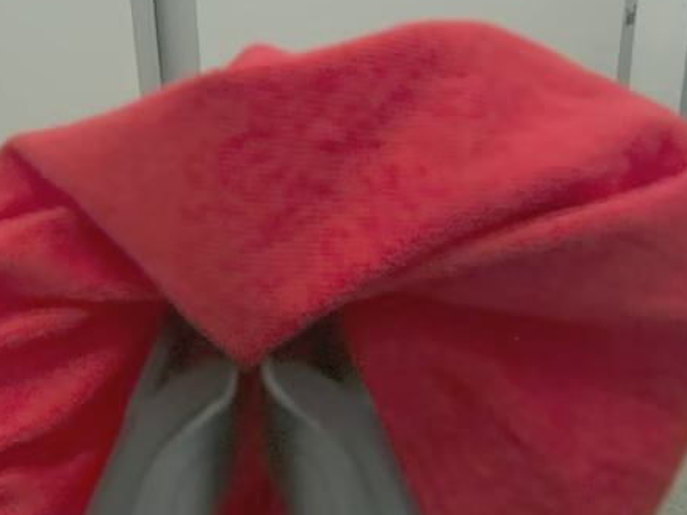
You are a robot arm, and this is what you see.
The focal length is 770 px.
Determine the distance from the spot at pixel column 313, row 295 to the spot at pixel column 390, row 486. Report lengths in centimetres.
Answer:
About 2.1 centimeters
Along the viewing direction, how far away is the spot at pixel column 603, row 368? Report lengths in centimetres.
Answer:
About 9.2 centimeters
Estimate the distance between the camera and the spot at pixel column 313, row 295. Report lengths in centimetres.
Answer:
About 8.1 centimeters
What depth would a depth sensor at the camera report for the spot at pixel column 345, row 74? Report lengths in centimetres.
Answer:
About 8.4 centimeters
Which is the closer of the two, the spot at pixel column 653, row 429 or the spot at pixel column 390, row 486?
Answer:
The spot at pixel column 390, row 486
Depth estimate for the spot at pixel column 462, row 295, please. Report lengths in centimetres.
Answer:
About 9.0 centimeters
